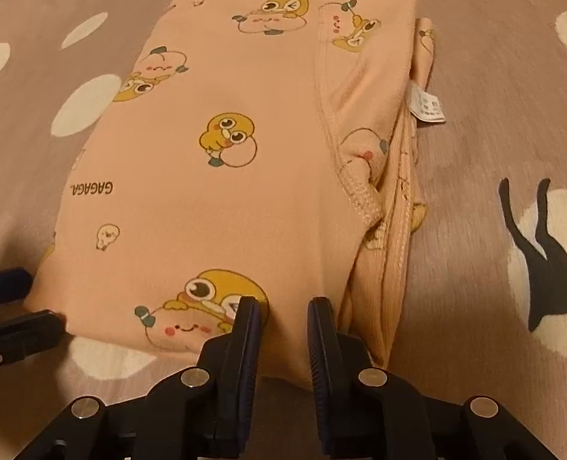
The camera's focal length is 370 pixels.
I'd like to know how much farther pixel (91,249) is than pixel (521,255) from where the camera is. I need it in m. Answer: About 0.028 m
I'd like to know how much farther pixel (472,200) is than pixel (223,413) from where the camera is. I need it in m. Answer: About 0.062 m
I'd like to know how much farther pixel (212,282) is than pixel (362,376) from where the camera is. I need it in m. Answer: About 0.046 m
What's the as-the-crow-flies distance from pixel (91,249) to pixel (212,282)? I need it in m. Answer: About 0.064 m
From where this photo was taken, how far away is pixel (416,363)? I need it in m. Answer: About 0.111 m
